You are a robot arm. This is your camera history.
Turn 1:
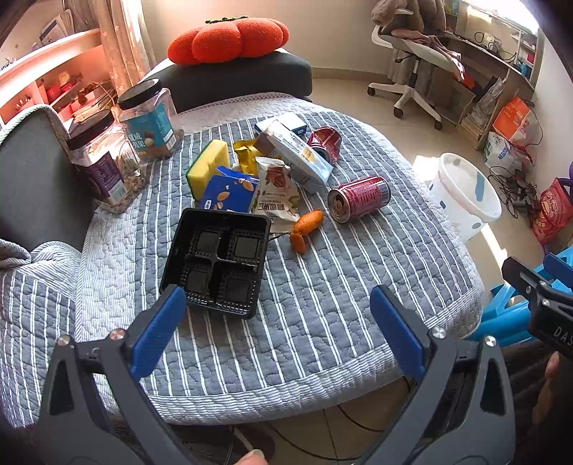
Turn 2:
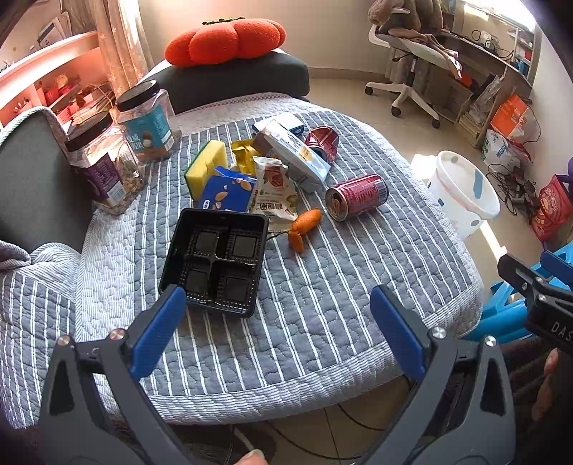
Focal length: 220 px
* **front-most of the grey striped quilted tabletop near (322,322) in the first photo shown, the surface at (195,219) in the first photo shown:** grey striped quilted tabletop near (322,322) in the first photo shown
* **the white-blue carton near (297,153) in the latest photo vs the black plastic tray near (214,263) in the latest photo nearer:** black plastic tray
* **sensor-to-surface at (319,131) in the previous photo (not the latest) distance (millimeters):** 363
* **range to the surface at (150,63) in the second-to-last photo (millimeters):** 896
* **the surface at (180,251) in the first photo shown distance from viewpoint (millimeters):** 256
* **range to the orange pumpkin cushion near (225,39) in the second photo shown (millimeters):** 382
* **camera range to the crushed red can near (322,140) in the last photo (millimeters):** 368
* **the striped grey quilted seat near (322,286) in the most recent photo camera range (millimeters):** 253
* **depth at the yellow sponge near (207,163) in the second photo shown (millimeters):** 301
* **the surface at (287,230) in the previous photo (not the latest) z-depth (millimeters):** 299
